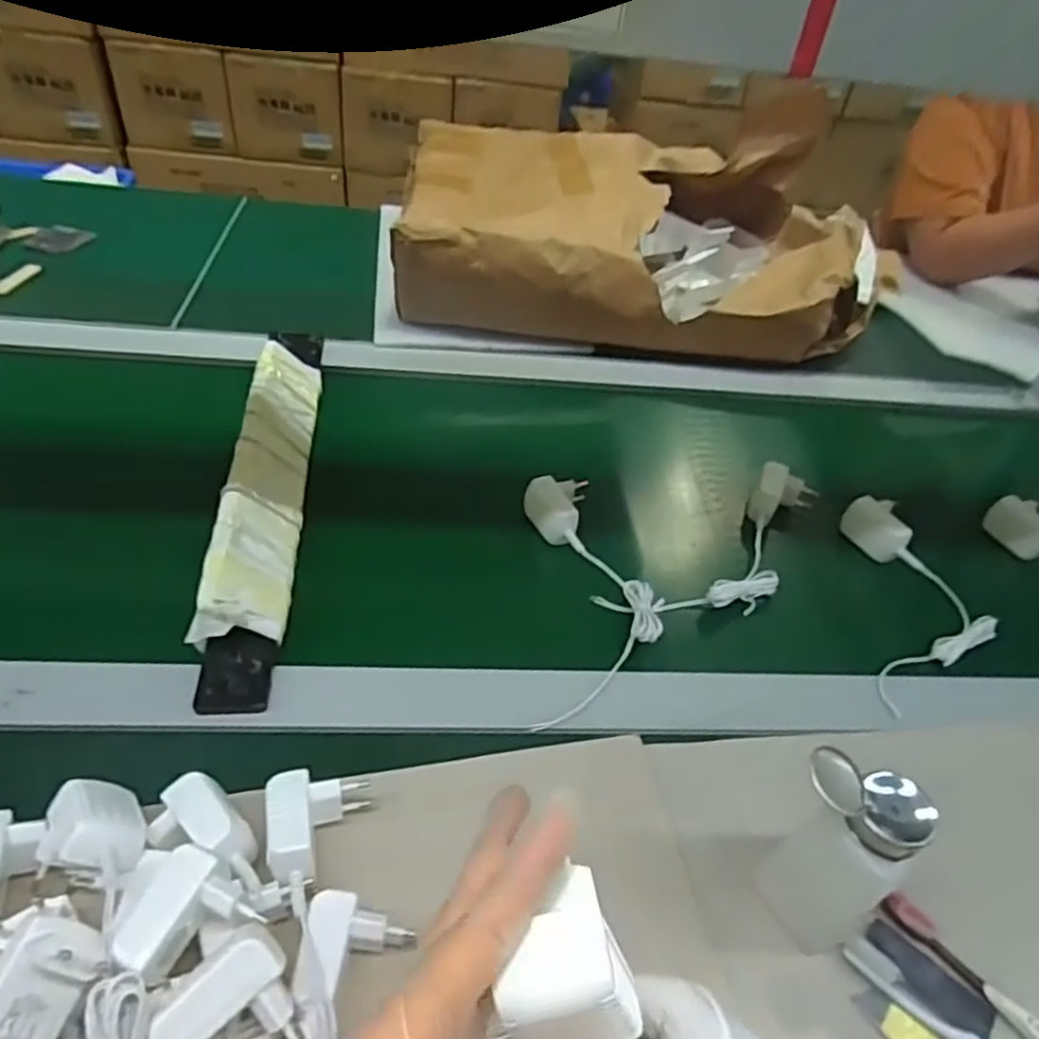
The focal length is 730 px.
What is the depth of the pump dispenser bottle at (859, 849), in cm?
41.0
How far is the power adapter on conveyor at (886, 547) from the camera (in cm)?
63.9
